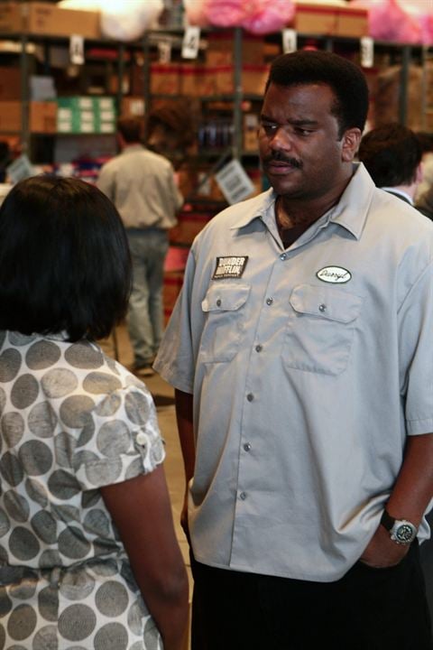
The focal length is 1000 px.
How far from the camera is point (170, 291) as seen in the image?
7.83 m

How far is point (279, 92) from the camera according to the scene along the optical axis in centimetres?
200

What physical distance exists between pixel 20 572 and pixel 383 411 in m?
0.76

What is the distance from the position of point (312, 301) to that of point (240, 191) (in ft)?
16.5

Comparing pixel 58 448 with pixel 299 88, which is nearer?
pixel 58 448

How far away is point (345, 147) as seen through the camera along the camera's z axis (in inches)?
79.9

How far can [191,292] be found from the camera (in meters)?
2.23

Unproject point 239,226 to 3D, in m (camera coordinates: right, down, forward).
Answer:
(0.05, -0.21, 2.14)

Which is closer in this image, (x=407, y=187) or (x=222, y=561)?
(x=222, y=561)

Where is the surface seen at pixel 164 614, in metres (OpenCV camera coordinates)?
(-0.08, 0.46, 1.59)

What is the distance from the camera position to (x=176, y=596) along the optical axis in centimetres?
159

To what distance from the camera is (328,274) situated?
196cm

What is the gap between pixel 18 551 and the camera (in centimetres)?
155

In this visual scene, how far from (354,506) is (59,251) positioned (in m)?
0.79

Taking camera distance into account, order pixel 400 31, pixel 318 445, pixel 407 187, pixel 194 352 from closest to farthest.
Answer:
pixel 318 445 → pixel 194 352 → pixel 407 187 → pixel 400 31

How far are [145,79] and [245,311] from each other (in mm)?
6702

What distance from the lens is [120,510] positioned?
4.91ft

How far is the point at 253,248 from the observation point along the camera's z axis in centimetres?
210

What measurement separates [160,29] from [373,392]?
7086 millimetres

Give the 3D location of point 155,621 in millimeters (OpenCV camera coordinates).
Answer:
(-97, 474, 1603)

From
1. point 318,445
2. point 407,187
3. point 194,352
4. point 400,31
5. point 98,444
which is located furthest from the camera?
point 400,31

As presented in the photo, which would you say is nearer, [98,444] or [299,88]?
[98,444]

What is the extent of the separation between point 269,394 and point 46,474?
22.6 inches
